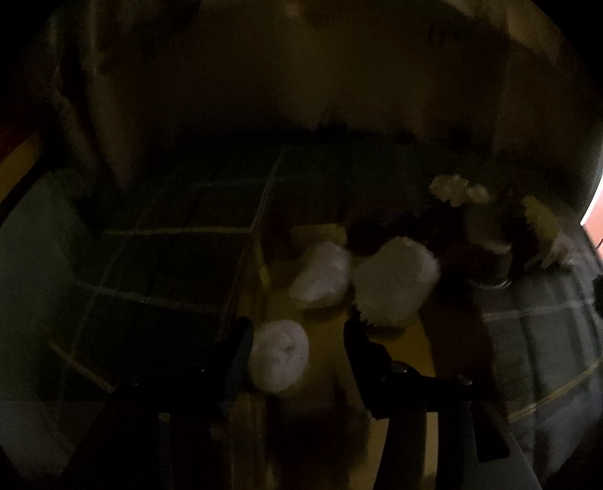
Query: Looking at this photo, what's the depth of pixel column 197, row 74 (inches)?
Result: I'd say 12 inches.
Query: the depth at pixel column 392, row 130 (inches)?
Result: Roughly 16 inches from the viewpoint.
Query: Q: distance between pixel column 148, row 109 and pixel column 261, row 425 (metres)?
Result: They're about 0.55 metres apart.
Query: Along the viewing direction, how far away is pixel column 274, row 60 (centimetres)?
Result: Roughly 29 centimetres.
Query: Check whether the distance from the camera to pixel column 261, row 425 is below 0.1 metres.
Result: Nope.
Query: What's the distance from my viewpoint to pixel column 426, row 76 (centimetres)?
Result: 30 centimetres from the camera.
